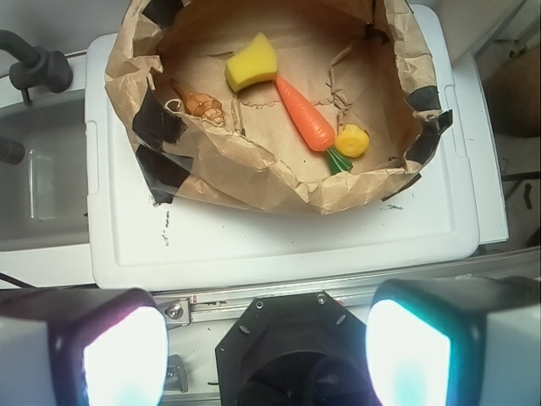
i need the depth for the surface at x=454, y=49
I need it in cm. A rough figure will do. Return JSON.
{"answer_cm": 29}
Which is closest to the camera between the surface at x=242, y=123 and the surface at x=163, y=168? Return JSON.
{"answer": "surface at x=163, y=168"}
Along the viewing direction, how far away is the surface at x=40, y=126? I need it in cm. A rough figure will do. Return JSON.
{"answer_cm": 32}
